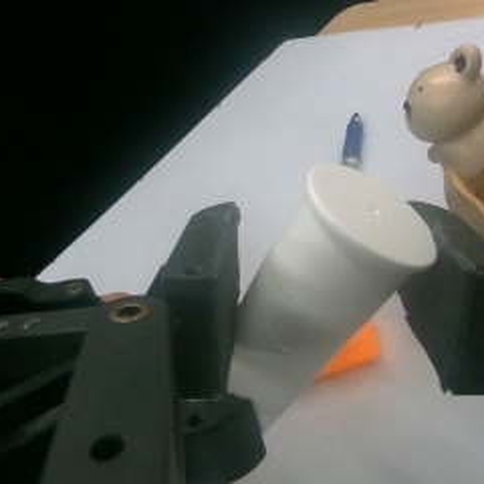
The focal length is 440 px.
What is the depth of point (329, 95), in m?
0.39
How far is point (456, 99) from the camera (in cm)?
12.9
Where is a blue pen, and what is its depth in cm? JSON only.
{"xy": [353, 156], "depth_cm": 29.6}
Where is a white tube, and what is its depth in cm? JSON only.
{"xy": [353, 245], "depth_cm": 7.7}
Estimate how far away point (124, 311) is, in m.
0.07
